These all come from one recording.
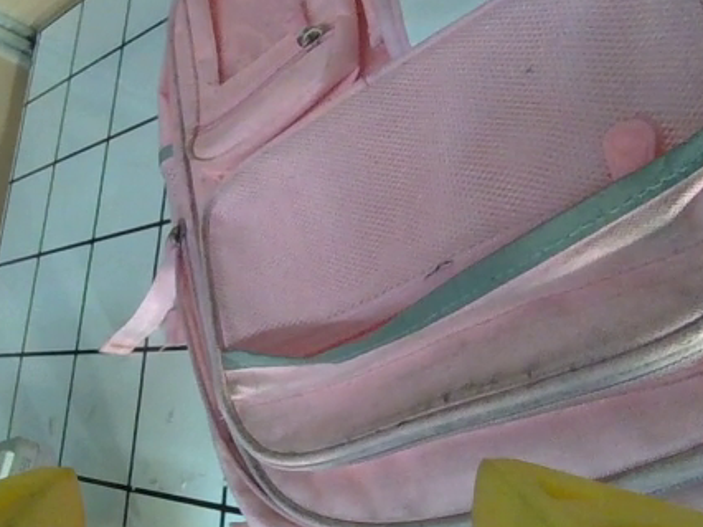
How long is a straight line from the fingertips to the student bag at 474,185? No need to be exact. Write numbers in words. seventeen centimetres
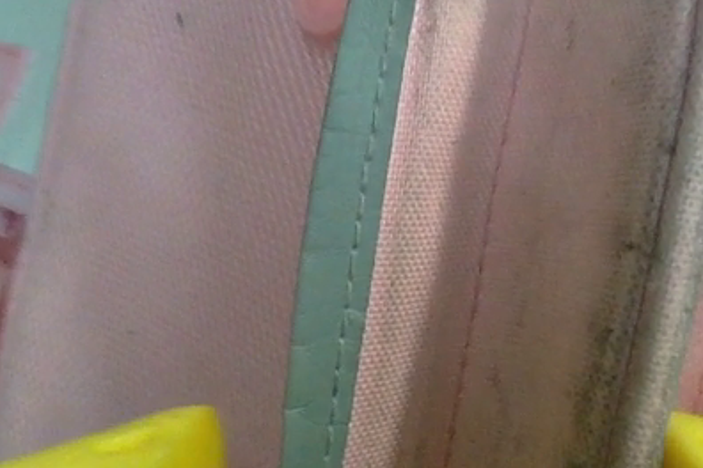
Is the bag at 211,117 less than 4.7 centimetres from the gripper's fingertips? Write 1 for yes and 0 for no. 0
